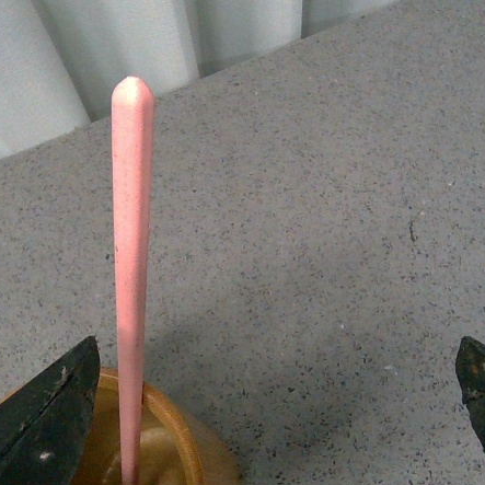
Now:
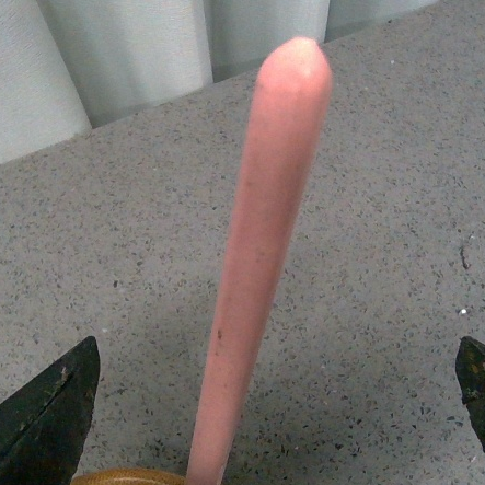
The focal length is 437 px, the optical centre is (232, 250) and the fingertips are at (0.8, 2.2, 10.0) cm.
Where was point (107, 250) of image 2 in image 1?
[101, 228]
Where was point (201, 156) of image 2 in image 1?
[185, 145]
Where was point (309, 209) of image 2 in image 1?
[277, 191]
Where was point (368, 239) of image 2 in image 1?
[328, 216]
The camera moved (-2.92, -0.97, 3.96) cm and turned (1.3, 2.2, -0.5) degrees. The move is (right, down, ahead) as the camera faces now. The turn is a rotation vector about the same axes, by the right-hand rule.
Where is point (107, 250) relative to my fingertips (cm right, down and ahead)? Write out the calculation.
In image 1: (101, 228)
Lens distortion: small
Without the rotation = (101, 228) rotated by (-1.3, -2.2, 0.5) degrees = (83, 236)
Disparity in x = 83 - 107 = -24 px
Pixels from centre = 83 - 232 = -149 px
Depth = (focal length * move right - pixels from centre * move ahead) / disparity = (437 * (-2.92) - (-149) * 3.96) / (-24) = (-1276.04 - (-590.04)) / (-24) = -686 / (-24) = 28.6 cm
Right of the camera = (x - centre x) * depth / focal length = (107 - 232) * 28.6 / 437 = -8.2 cm
Down from the camera = (y - centre y) * depth / focal length = (250 - 250) * 28.6 / 437 = 0.0 cm
Offset = (right, down, depth) - fingertips = (-8.2, 0.0, 28.6) - (0.8, 2.2, 10.0) = (-9.0, -2.2, 18.6) cm
Between the fingers? no
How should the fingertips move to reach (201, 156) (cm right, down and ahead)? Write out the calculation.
In image 1: (185, 145)
Lens distortion: small
Without the rotation = (185, 145) rotated by (-1.3, -2.2, 0.5) degrees = (169, 154)
Disparity in x = 169 - 201 = -32 px
Pixels from centre = 169 - 232 = -63 px
Depth = (focal length * move right - pixels from centre * move ahead) / disparity = (437 * (-2.92) - (-63) * 3.96) / (-32) = (-1276.04 - (-249.48)) / (-32) = -1026.56 / (-32) = 32.1 cm
Right of the camera = (x - centre x) * depth / focal length = (201 - 232) * 32.1 / 437 = -2.3 cm
Down from the camera = (y - centre y) * depth / focal length = (156 - 250) * 32.1 / 437 = -6.9 cm
Offset = (right, down, depth) - fingertips = (-2.3, -6.9, 32.1) - (0.8, 2.2, 10.0) = (-3.1, -9.1, 22.1) cm
Between the fingers? no
